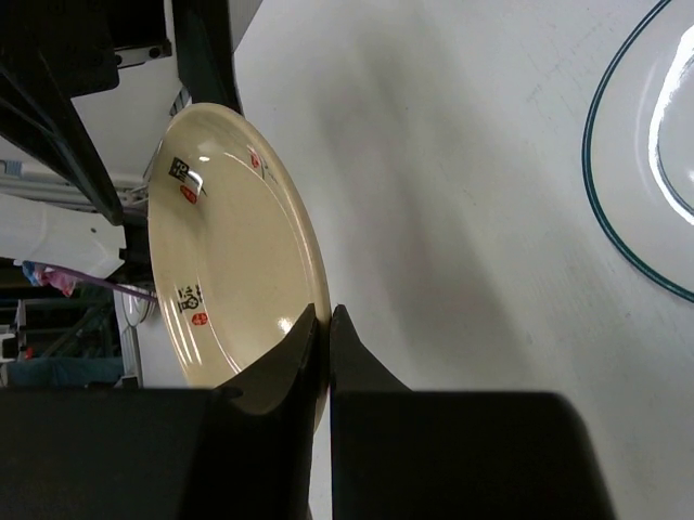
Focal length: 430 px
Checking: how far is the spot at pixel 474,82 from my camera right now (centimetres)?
31.4 cm.
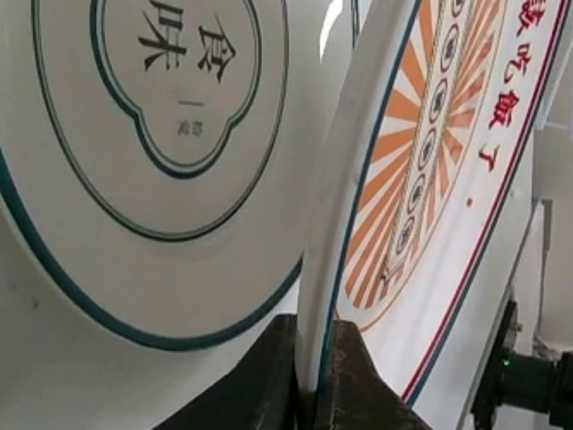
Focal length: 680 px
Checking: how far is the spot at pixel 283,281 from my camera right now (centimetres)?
26.1 cm.
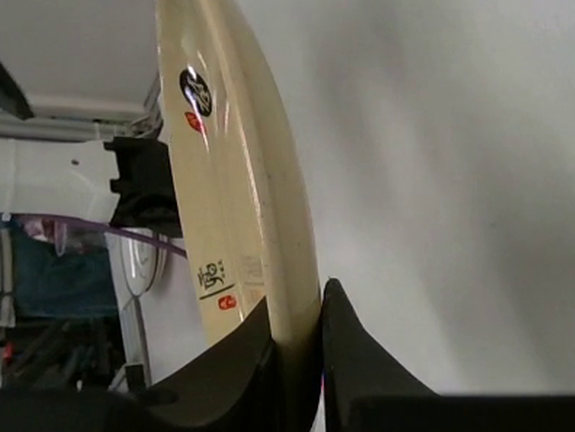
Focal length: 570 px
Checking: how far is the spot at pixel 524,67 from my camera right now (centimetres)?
32.8 cm.
